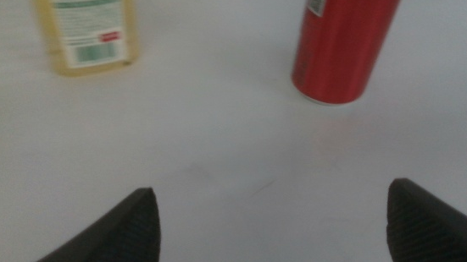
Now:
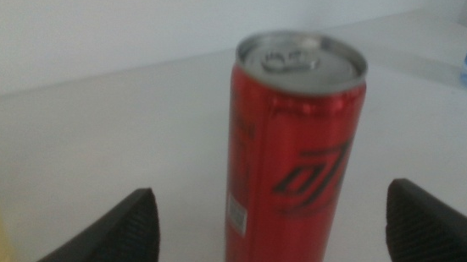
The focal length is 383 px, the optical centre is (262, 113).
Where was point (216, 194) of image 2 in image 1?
[291, 41]
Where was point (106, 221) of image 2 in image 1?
on the gripper
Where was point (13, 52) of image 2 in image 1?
out of view
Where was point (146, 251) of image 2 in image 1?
on the gripper
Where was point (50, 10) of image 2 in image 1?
out of view
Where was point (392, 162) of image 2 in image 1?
[452, 43]
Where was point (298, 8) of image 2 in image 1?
out of view
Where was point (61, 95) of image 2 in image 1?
out of view
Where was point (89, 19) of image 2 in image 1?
out of view
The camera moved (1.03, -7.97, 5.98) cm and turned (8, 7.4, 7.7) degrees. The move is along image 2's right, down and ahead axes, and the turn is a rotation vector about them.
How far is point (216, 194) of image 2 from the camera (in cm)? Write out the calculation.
In image 1: (291, 41)
Lens distortion: small
With the camera's turn undone = (291, 41) rotated by (-8, -7.4, -7.7) degrees = (235, 95)
Shift in y = 95 - 194 = -99 px
Pixels from centre = 95 - 113 = -18 px
Depth = (focal length * move down - pixels from centre * move ahead) / shift = (383 * (-7.97) - (-18) * 5.98) / (-99) = (-3052.51 - (-107.64)) / (-99) = -2944.87 / (-99) = 29.7 cm
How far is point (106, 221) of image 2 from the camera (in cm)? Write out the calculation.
In image 1: it moves with the camera, so can't triangulate
Estimated depth ≈ 9.4 cm
